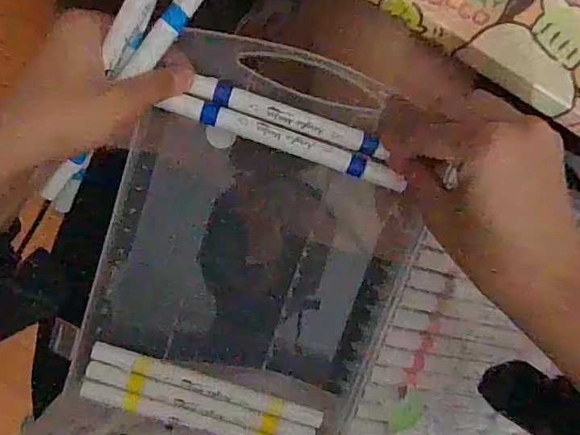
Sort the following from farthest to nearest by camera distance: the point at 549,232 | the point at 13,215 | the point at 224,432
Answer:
the point at 224,432
the point at 13,215
the point at 549,232

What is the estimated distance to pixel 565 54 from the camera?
11.20 inches

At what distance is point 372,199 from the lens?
318mm

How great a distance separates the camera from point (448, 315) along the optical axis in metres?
0.340

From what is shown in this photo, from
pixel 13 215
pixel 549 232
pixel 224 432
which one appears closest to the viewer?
pixel 549 232

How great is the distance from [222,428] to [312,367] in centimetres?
7.5

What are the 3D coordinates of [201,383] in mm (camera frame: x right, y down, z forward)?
(-61, 115, 327)

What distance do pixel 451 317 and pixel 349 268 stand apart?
0.078 metres

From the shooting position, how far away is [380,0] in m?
0.273

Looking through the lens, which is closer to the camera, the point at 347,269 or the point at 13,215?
the point at 13,215

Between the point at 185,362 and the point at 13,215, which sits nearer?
the point at 13,215

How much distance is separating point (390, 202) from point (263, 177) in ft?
0.276

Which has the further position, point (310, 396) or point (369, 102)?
point (310, 396)

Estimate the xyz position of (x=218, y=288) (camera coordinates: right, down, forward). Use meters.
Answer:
(-0.050, 0.050, 0.334)

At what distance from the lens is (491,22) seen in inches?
10.89

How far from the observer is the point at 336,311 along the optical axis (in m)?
0.336

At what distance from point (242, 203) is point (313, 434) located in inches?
6.66

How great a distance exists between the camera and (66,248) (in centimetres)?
30.5

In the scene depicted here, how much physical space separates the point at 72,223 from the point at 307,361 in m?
0.184

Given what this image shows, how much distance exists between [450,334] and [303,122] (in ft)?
0.587

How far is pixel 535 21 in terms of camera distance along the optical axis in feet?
0.925

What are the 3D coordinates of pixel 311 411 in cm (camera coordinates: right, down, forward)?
(1.5, 13.6, 33.7)

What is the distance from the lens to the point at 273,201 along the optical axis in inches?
13.01
